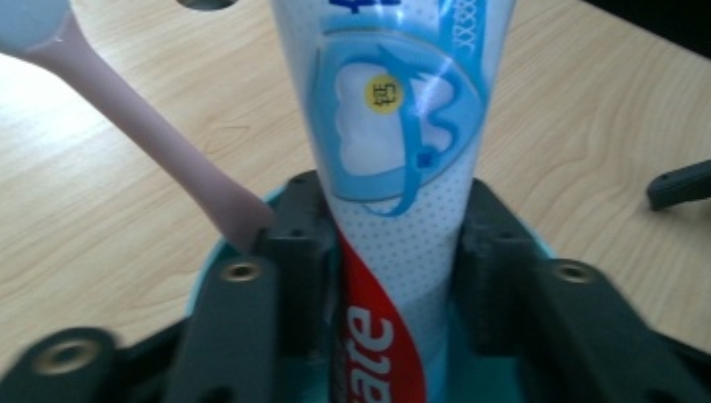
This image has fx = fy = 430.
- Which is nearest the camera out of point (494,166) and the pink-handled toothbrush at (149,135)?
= pink-handled toothbrush at (149,135)
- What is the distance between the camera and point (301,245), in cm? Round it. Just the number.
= 7
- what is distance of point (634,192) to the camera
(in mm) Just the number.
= 258
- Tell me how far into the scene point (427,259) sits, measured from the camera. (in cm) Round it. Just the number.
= 7
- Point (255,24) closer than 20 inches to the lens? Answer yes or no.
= Yes.
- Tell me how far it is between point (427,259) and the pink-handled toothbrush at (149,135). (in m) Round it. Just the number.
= 0.05
